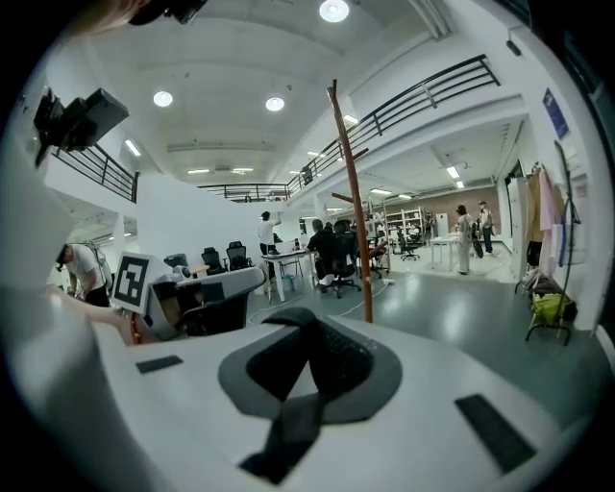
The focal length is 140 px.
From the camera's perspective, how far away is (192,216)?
11.462ft

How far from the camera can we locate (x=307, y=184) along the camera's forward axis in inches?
188.40

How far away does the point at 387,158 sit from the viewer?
8.071ft

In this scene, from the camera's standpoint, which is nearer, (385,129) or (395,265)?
(385,129)

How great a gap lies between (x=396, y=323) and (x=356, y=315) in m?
0.468

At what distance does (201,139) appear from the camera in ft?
14.550

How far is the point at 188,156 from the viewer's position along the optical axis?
16.813 ft

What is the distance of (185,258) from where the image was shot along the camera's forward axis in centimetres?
316.0

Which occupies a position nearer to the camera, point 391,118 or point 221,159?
point 391,118

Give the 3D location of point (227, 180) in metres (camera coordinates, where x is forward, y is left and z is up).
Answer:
(7.465, 5.056, 3.841)

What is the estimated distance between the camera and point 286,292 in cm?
267.0

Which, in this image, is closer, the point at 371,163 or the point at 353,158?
the point at 353,158

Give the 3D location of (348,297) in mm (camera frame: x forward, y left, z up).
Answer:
(2153, -560, -822)

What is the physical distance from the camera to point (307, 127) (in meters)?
4.734

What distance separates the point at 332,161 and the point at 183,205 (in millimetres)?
4660

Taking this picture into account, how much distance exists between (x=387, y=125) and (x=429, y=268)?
3717mm

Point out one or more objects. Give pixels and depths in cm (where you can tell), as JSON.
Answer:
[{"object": "coat rack", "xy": [359, 212], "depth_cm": 51.9}, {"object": "black strap", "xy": [293, 429]}]

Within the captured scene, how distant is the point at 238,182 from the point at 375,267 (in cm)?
875.4
